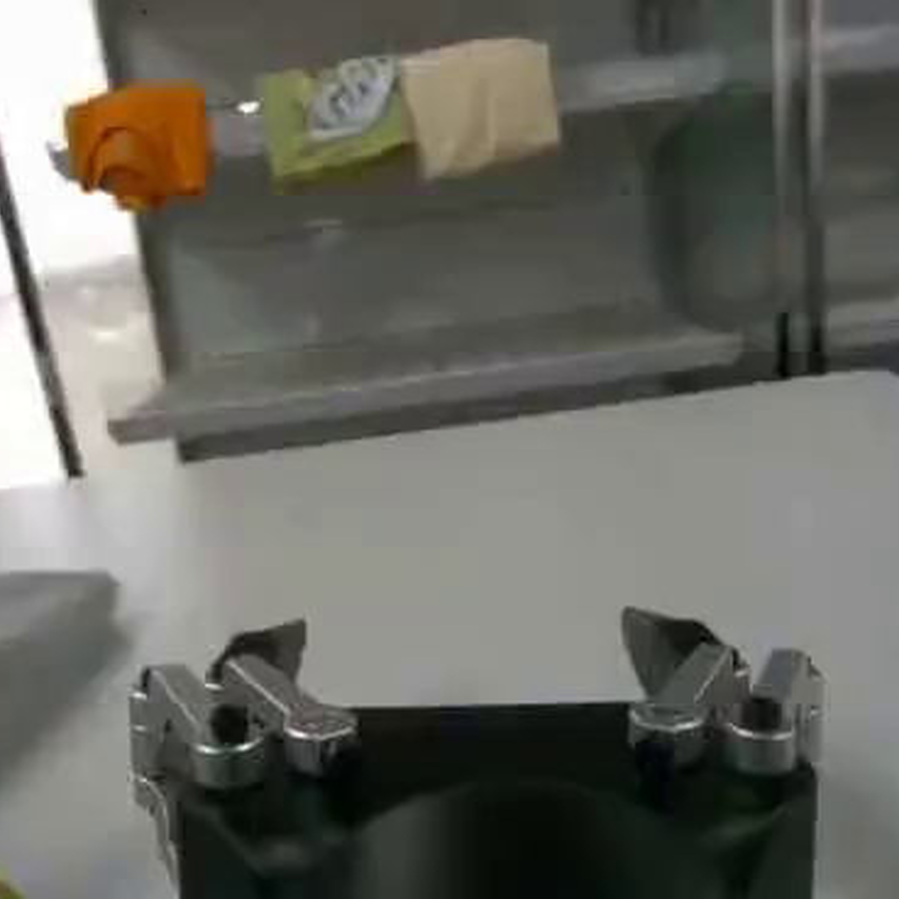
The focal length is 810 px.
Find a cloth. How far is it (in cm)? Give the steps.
Location: (480, 81)
Edges: (413, 121), (553, 87)
Apparent size = √((553 - 413)² + (121 - 87)²) = 144 px
Real size ≈ 18.7 cm
Distance from the camera = focal length × real size / apparent size = 810 × 18.7 / 144 = 105.2 cm
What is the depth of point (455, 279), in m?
1.471
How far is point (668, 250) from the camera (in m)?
1.443
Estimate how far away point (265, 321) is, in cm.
148.8
